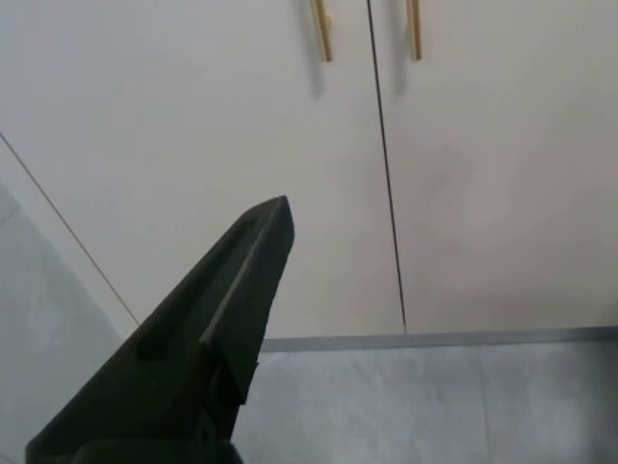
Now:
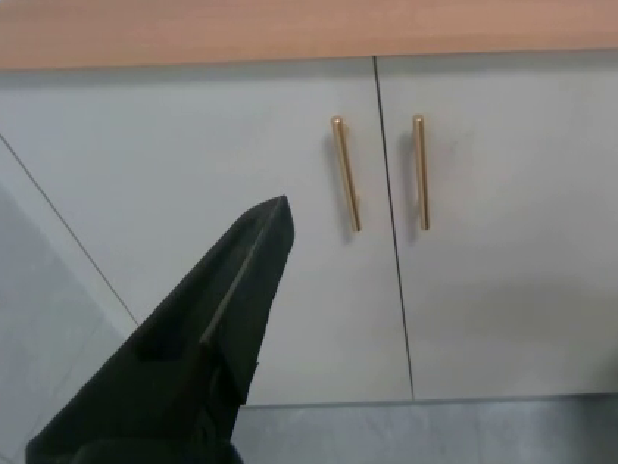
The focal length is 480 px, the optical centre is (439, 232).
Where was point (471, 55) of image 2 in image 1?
out of view
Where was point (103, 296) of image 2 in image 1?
[12, 171]
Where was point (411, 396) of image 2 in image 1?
[403, 330]
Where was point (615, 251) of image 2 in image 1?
out of view
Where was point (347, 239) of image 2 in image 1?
[318, 84]
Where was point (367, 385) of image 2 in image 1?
[350, 311]
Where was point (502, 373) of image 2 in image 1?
[510, 296]
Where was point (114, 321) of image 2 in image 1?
[31, 210]
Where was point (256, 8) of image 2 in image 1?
out of view
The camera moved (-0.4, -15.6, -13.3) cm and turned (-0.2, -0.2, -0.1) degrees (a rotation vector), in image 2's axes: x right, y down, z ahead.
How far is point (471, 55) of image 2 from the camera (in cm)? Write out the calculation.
Same point in image 1: out of view, so can't triangulate
Estimated depth ~ 44.6 cm
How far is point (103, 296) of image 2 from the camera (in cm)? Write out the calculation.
Same point in image 1: (12, 171)
Lens distortion: too large to triangulate
Estimated depth ~ 64.5 cm
